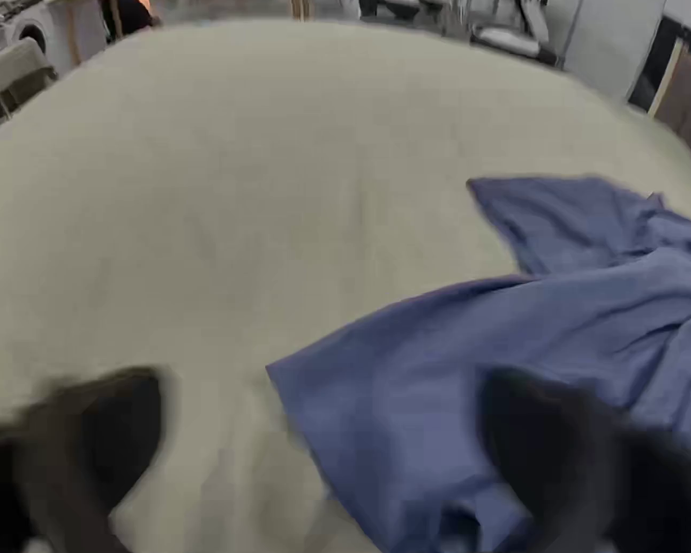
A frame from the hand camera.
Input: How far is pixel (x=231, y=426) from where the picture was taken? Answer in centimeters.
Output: 13.8 centimetres.
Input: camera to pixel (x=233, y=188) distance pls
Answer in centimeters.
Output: 23.2 centimetres.
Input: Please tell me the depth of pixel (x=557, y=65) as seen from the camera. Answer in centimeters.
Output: 217.7 centimetres.
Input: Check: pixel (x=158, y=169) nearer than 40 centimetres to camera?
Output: Yes.
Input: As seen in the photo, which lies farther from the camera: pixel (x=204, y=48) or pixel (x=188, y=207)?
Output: Pixel (x=204, y=48).
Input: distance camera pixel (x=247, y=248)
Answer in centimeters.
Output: 20.0 centimetres.
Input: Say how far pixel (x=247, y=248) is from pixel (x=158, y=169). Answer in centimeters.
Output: 14.3 centimetres.
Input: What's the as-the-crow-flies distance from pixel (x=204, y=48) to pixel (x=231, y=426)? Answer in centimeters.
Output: 68.2 centimetres.
